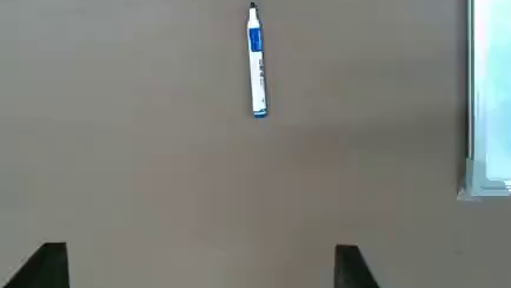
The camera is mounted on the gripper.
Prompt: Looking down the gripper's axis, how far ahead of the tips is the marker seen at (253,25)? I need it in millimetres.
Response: 398 mm

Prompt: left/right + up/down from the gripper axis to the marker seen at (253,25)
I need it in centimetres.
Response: Right 3.2 cm / up 9.3 cm

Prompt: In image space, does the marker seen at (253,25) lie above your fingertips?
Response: Yes

